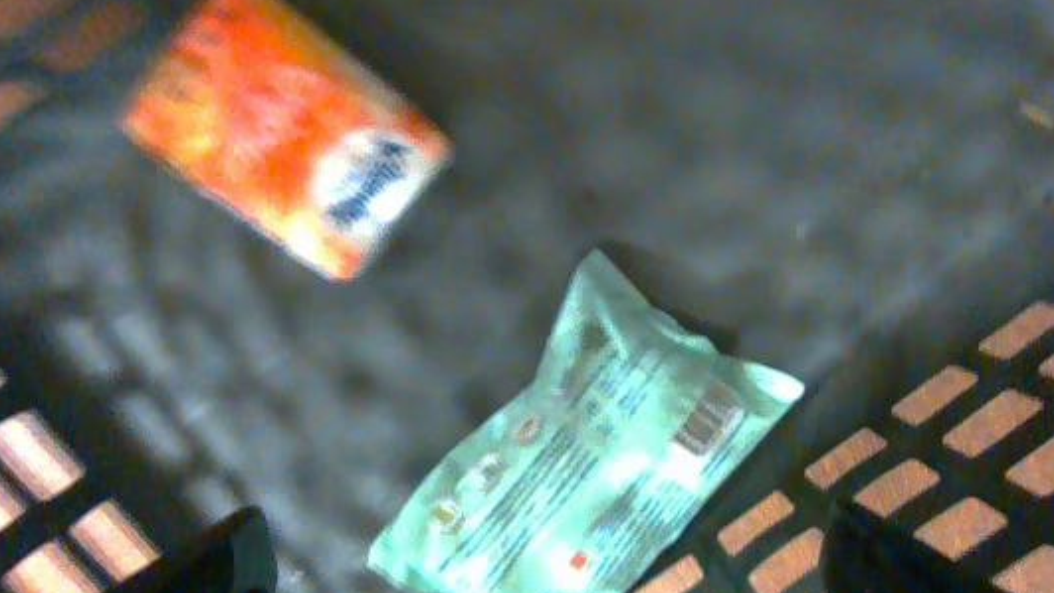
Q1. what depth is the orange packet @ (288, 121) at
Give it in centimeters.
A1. Approximately 17.4 centimeters.

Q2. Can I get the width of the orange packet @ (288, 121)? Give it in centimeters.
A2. I'd put it at 7.6 centimeters.

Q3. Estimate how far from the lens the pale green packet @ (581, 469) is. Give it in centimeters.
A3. It's about 20.0 centimeters away.

